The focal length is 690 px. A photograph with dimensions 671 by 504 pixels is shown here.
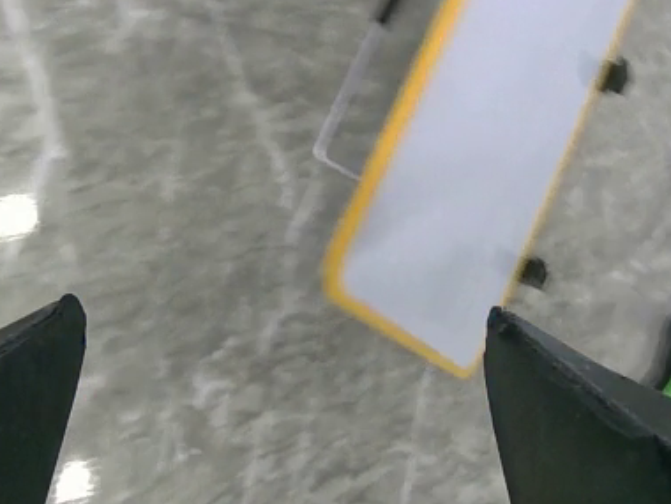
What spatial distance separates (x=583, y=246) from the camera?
1.614ft

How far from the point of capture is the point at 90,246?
0.380m

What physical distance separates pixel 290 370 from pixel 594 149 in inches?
10.44

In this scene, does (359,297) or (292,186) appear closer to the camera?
(359,297)

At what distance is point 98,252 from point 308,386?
14.9 cm

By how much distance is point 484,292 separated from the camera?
41.4cm

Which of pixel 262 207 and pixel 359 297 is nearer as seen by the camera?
pixel 359 297

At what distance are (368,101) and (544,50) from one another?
0.112 metres

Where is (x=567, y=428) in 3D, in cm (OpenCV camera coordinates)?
(3.4, 2.6, 10.2)

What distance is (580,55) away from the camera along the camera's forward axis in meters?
0.420

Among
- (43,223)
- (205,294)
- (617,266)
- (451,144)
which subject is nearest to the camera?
(451,144)

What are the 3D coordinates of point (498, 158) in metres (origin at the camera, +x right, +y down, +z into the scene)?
(0.085, -0.049, 0.365)

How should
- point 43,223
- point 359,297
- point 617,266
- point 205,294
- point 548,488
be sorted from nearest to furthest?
point 548,488 → point 359,297 → point 43,223 → point 205,294 → point 617,266

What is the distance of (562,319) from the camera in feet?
1.599

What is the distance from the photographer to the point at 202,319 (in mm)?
402

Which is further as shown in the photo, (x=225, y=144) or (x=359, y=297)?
(x=225, y=144)

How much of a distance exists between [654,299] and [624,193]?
0.082m

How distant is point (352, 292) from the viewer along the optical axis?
11.00 inches

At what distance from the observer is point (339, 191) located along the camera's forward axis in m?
0.429

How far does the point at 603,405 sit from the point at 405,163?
0.644 feet

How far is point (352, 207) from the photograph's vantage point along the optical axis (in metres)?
0.268

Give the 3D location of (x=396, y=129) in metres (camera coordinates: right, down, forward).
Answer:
(0.024, -0.048, 0.271)

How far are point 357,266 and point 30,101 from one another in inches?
8.48
